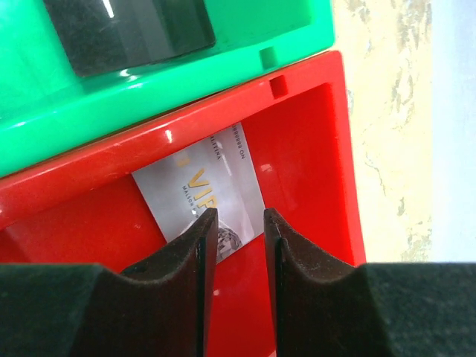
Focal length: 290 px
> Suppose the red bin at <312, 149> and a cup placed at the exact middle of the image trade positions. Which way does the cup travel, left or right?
right
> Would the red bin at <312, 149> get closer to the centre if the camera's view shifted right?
yes
